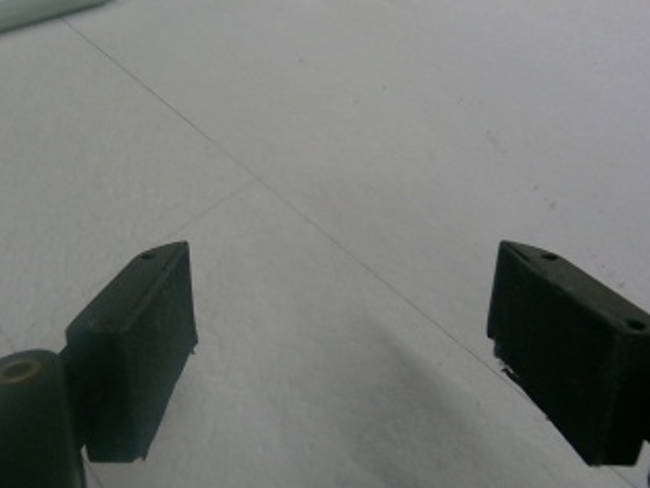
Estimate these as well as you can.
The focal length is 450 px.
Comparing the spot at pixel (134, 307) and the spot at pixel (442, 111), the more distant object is the spot at pixel (442, 111).
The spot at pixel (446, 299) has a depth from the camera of 14.3 cm.
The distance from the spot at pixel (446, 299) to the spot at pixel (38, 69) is 19.2 cm.
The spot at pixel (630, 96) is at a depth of 21.6 cm.
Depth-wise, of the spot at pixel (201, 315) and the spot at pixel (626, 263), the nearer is the spot at pixel (201, 315).
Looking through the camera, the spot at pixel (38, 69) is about 18.8 cm away.
